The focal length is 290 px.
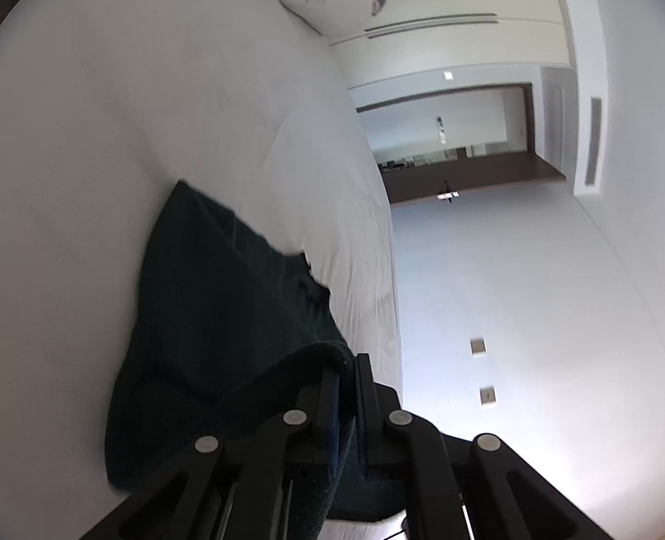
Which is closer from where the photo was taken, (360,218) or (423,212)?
(360,218)

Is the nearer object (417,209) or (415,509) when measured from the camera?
(415,509)

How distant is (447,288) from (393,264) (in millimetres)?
840

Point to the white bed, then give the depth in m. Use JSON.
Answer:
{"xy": [133, 124], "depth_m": 0.161}

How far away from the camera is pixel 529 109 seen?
202.1 centimetres

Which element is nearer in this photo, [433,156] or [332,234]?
[332,234]

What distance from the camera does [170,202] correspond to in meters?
0.194

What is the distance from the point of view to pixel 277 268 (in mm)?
331

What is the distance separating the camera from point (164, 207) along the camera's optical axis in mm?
190

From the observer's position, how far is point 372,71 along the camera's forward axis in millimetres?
1768

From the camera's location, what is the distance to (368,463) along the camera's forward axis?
6.1 cm

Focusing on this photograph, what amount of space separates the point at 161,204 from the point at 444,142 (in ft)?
12.556

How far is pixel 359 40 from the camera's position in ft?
5.206

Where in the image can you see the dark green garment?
(213, 317)

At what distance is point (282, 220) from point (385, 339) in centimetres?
54.6

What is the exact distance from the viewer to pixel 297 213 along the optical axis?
43.7 cm

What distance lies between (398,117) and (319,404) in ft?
11.369

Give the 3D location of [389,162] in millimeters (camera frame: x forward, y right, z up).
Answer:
(3592, 745, 1433)

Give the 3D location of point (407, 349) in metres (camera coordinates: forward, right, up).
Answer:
(1.707, 0.464, -0.496)
